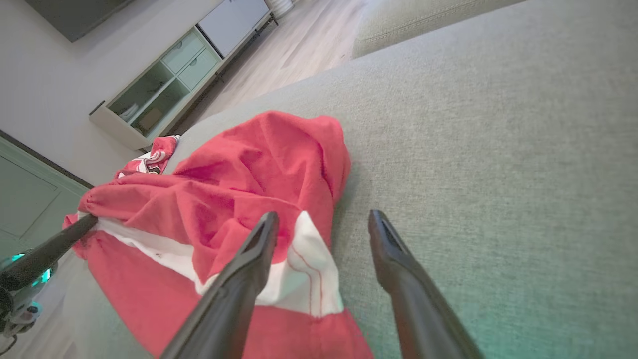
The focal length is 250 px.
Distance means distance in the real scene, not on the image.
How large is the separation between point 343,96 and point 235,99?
1844 millimetres

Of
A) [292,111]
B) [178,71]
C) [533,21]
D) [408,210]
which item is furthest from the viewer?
[178,71]

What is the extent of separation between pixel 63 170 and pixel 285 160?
230.2 cm

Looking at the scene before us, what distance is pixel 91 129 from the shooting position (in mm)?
1753

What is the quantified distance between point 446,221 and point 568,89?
0.11 meters

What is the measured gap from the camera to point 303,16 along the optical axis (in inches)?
91.38

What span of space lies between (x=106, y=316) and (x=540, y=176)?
429 mm

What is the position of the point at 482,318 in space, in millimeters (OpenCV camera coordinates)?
(69, 51, 102)

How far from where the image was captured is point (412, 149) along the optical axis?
16.8cm

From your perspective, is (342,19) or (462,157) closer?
(462,157)

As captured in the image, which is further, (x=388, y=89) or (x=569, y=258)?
(x=388, y=89)

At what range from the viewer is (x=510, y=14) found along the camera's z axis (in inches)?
8.44

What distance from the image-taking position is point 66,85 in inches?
63.52

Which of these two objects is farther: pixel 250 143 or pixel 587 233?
pixel 250 143

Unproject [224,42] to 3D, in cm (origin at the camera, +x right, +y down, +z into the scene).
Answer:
(-84.8, -139.4, 215.0)

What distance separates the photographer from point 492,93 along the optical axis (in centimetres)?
16.1

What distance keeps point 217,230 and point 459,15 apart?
45.8cm

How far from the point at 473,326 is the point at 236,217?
5.66 inches

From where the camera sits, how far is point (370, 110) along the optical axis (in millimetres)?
218

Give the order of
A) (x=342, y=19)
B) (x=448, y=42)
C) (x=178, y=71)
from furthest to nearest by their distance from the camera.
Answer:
(x=178, y=71) → (x=342, y=19) → (x=448, y=42)

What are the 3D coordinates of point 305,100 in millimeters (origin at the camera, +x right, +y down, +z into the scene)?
(-18, -123, 306)

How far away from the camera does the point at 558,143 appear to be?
12.3 cm

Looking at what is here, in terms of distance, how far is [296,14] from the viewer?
2504 millimetres
